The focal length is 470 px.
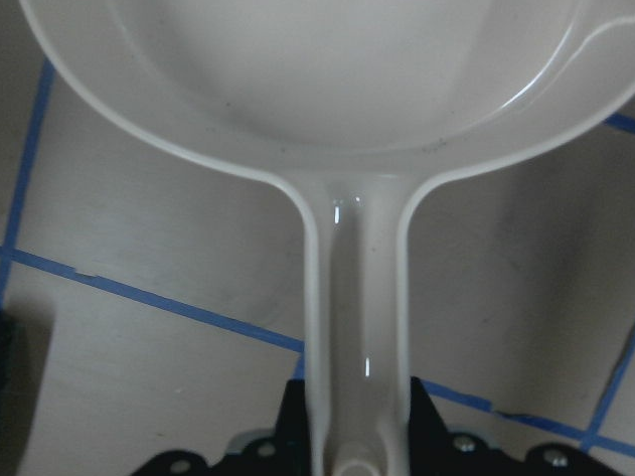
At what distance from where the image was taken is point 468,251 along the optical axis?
13.86 inches

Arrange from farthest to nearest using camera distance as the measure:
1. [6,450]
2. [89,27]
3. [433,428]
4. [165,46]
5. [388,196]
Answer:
[6,450]
[165,46]
[89,27]
[388,196]
[433,428]

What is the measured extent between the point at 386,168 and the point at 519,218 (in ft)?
0.74

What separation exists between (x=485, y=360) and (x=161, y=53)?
1.020ft

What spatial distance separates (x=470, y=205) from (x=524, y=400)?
6.36 inches

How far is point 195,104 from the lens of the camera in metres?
0.20

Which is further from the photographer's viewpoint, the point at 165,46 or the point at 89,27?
the point at 165,46

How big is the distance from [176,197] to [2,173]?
0.13 metres

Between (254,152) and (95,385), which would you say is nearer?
(254,152)

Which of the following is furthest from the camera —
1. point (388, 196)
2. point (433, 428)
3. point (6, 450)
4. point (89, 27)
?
point (6, 450)

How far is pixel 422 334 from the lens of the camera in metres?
0.36

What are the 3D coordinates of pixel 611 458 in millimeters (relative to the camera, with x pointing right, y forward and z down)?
(238, 375, 179)

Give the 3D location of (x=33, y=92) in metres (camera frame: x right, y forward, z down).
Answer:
(-0.210, 0.345, -0.108)

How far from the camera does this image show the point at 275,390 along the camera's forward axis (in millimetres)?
374

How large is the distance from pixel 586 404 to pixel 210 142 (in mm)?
359

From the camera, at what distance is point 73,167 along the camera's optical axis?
1.157ft

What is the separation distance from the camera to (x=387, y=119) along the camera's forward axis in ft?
0.66

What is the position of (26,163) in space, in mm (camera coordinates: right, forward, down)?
(-220, 353, -56)

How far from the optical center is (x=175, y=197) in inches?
13.96

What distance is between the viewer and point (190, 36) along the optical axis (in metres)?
0.20

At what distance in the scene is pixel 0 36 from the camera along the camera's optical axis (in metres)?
0.34

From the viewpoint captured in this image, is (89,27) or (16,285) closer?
(89,27)

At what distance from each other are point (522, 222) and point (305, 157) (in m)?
0.23
